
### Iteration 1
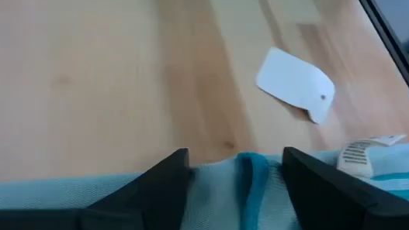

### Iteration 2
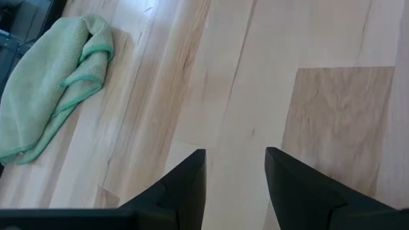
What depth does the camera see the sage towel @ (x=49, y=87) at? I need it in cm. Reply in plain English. The sage towel @ (x=49, y=87) sits about 33 cm away.
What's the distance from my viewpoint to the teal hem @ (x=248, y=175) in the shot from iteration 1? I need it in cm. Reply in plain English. It's about 11 cm away.
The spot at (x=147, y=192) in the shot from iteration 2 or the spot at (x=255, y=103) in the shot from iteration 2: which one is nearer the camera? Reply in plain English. I'd say the spot at (x=147, y=192) in the shot from iteration 2.
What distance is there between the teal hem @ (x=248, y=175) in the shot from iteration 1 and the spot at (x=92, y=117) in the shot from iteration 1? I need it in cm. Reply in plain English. They're about 7 cm apart.
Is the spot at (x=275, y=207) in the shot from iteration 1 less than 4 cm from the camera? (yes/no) No
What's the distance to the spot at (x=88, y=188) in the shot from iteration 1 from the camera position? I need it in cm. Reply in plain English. About 9 cm from the camera.
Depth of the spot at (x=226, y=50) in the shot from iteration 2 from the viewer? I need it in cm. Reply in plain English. 18 cm or so.
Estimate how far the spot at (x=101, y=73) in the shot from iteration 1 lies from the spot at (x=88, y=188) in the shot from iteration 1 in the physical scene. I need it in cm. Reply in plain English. 5 cm
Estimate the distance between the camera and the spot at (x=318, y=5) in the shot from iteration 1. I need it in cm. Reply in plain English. 19 cm or so.
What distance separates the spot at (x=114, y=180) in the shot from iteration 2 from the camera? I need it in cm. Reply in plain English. Around 23 cm.
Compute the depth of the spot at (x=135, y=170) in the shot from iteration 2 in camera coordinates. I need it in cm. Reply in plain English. I'd estimate 21 cm.
